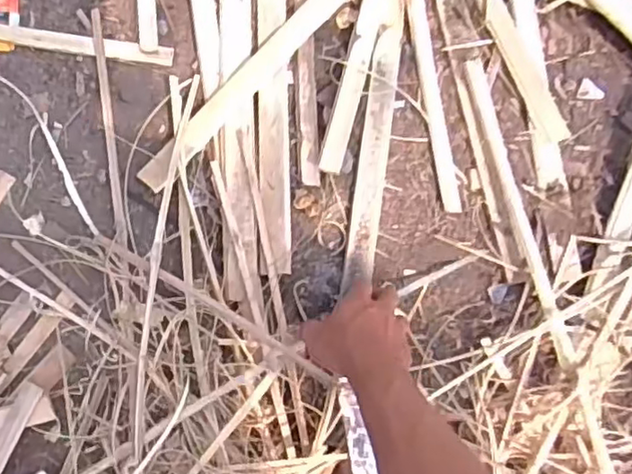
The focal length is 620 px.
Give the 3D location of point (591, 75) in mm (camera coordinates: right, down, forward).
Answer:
(315, -188, 854)

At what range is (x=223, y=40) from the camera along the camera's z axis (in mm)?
782

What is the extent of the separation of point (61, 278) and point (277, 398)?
0.29m

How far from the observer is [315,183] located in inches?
29.85

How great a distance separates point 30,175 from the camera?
2.337 feet

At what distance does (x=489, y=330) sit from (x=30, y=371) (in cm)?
53.1

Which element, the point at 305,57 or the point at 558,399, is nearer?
the point at 558,399

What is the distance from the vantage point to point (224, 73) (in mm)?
769

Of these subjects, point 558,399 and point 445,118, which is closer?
point 558,399

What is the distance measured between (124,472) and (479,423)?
386 mm

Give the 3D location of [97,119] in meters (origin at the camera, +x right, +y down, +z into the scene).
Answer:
(-0.268, -0.144, 0.737)

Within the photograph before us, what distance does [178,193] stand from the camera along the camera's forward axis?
0.71 metres

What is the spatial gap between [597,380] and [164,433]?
0.46m

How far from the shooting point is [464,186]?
800 millimetres

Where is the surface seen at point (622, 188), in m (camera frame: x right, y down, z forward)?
(0.334, -0.051, 0.807)

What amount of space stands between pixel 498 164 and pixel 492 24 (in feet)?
0.58

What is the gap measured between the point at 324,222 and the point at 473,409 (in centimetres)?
26.3

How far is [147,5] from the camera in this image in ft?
2.55

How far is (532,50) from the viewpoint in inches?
33.22

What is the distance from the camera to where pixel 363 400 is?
1.681 feet
